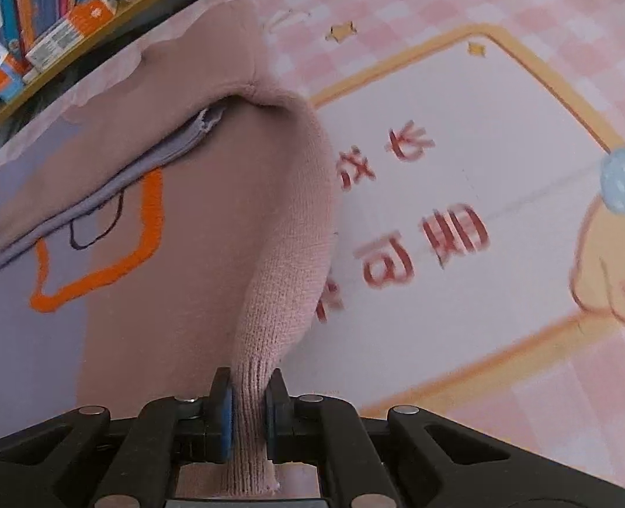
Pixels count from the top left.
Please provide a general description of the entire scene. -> A black gripper is holding the ribbed end of a pinkish knitted garment that lies partly folded on a printed cover. The cover has a pink checked pattern and a white panel bearing red characters. Colourful items resembling books stand in the upper left corner.
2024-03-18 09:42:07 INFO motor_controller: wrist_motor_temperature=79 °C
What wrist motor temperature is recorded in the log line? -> The recorded wrist motor temperature is 79 °C.
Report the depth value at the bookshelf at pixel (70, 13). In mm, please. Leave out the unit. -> 466
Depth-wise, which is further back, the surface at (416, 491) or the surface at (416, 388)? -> surface at (416, 388)
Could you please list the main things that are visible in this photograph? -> The photograph shows a knitted garment, a black gripper, a printed cover and a row of colourful items resembling books.
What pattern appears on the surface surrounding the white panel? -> The surface has a pink and white checked pattern.
